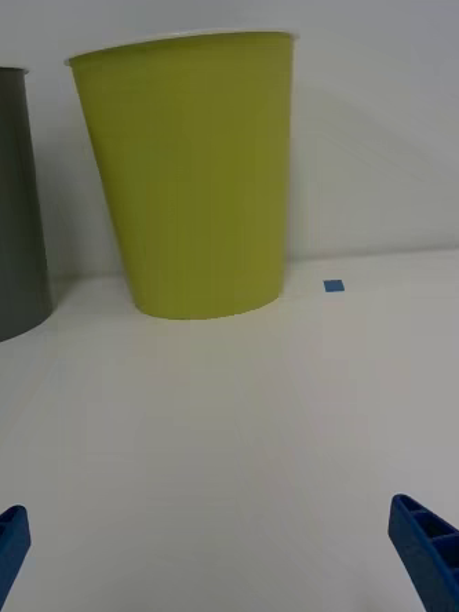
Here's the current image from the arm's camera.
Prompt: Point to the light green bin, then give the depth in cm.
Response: (192, 178), 45.6 cm

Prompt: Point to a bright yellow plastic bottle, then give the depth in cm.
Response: There isn't a bright yellow plastic bottle in this view.

